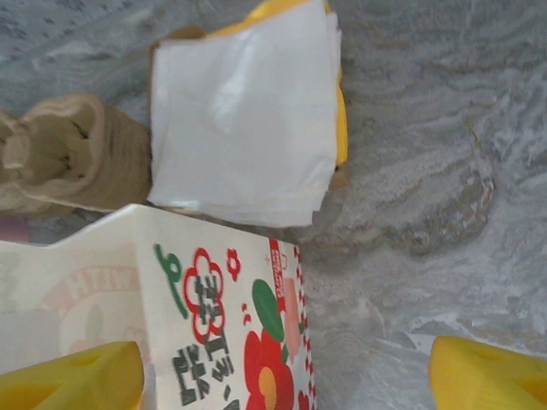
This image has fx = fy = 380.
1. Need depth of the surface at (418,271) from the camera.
371 millimetres
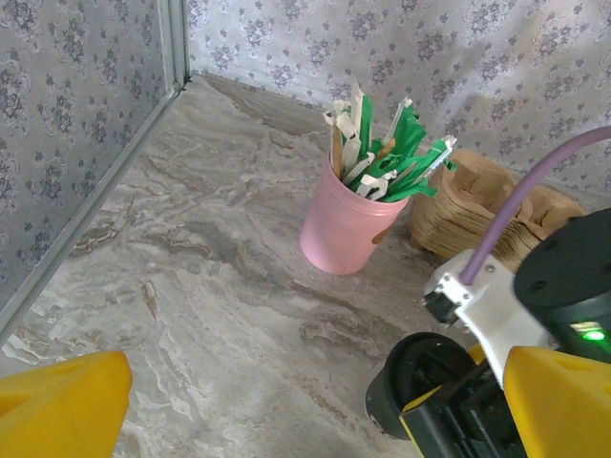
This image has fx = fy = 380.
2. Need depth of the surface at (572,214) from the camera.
501 millimetres
